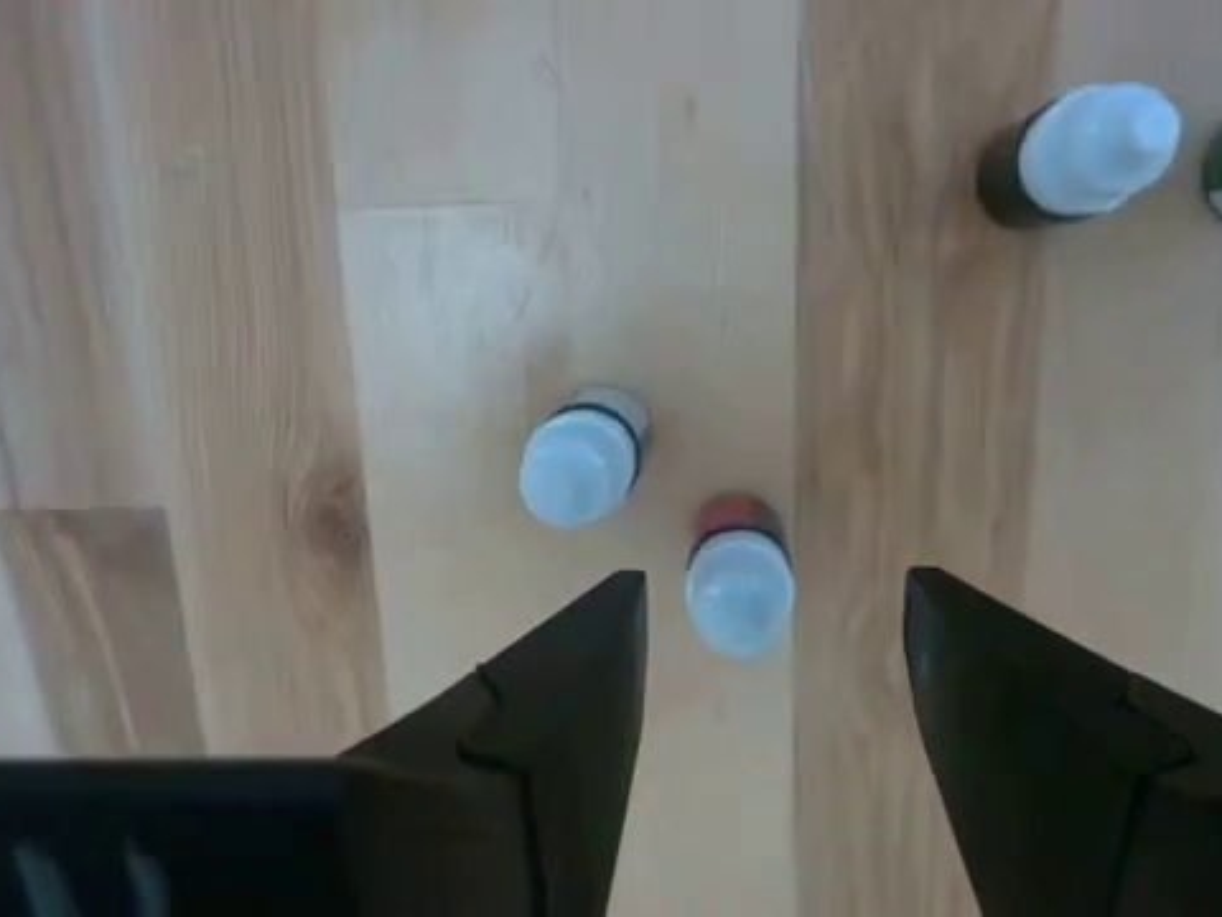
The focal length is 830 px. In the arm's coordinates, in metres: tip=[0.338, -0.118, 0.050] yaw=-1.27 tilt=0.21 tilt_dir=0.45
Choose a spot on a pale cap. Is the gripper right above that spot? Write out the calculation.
Pale cap: pixel (739, 579)
Going straight down, the gripper lands at: (774, 571)
Offset right in the picture ≈ -0.006 m
Offset up in the picture ≈ -0.001 m
Picture right, in the arm's axes = (cos(yaw), sin(yaw)) = (cos(-1.27), sin(-1.27)) = (0.296, -0.955)
Picture up, in the arm's axes = (-sin(yaw), cos(yaw)) = (0.955, 0.296)
Move = offset right × picture right + offset up × picture up = -0.006 × (0.296, -0.955) + (-0.001) × (0.955, 0.296) = (-0.003, 0.005) m
Target = tip + move = (0.338, -0.118) + (-0.003, 0.005) = (0.335, -0.113) m
Distance to move = √((-0.003)² + 0.005²) = 0.006 m
Lined up (within 0.02 m)? 0.006 < 0.02, so yes
